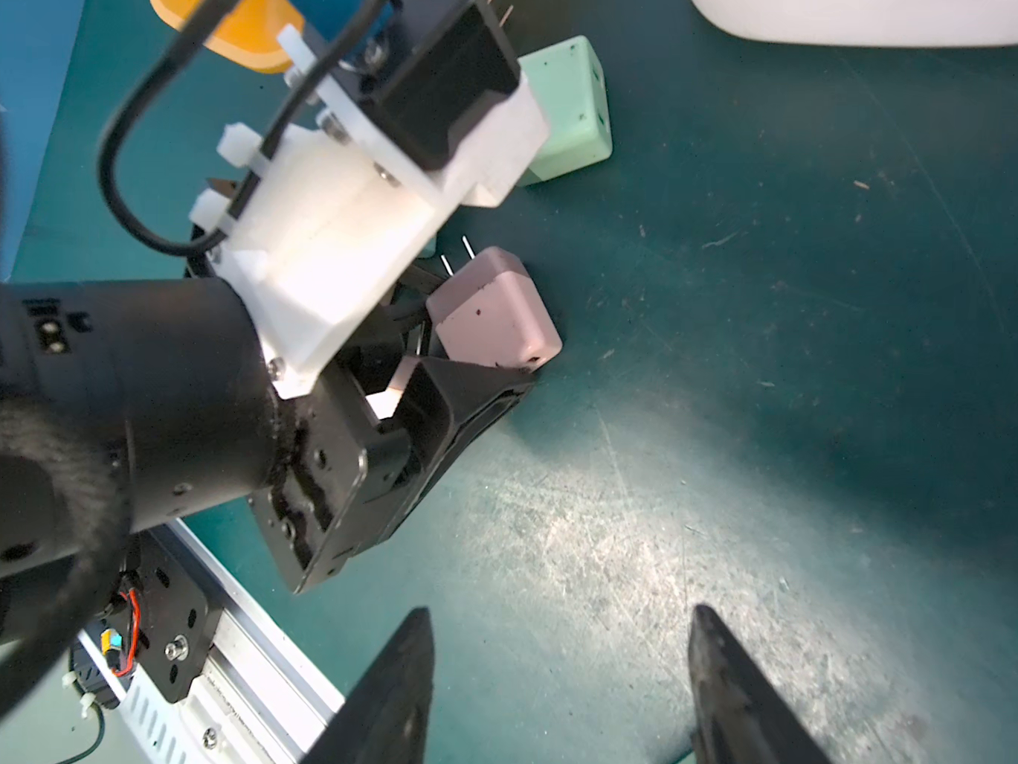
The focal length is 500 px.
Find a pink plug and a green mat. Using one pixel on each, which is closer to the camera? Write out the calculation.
Pink plug: pixel (496, 315), depth: about 19.6 cm
Green mat: pixel (917, 402), depth: about 16.2 cm
Depths: 16.2 < 19.6
Closer to the camera: green mat
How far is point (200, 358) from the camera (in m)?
0.105
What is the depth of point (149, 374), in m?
0.098
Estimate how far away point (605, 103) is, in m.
0.210
